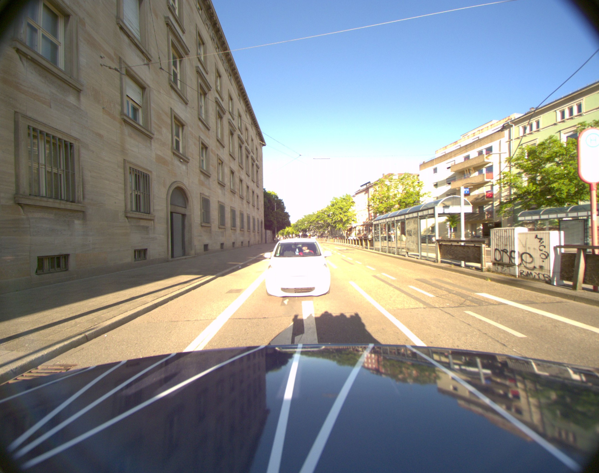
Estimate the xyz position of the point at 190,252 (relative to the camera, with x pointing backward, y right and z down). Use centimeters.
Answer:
(-1412, -741, 92)

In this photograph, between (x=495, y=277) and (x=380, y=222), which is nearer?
(x=495, y=277)

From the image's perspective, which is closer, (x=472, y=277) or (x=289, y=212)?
(x=472, y=277)

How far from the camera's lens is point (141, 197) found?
33.3 feet

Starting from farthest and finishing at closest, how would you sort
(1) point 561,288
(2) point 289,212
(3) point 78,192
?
(2) point 289,212 → (3) point 78,192 → (1) point 561,288

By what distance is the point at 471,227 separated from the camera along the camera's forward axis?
33.7 m

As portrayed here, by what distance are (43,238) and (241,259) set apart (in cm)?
939

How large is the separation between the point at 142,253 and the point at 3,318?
6027 mm

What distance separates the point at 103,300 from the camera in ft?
17.6

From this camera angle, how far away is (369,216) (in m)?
62.7

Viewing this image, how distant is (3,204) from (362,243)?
843 inches

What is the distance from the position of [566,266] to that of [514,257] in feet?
3.42

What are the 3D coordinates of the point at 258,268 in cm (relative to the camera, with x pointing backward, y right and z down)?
(-1131, -229, 159)

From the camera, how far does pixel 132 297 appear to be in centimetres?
573

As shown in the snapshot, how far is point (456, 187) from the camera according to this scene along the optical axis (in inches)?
1341

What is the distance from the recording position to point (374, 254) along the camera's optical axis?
53.4ft

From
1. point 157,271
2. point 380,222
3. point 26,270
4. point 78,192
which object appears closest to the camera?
point 26,270

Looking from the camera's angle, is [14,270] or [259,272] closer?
[14,270]

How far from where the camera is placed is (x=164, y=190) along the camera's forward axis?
1146 cm

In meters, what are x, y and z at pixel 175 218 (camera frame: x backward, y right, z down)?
(-12.82, -7.61, -1.26)

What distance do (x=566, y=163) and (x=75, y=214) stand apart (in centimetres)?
3502

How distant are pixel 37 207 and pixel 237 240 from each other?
18334 mm

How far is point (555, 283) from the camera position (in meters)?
5.20
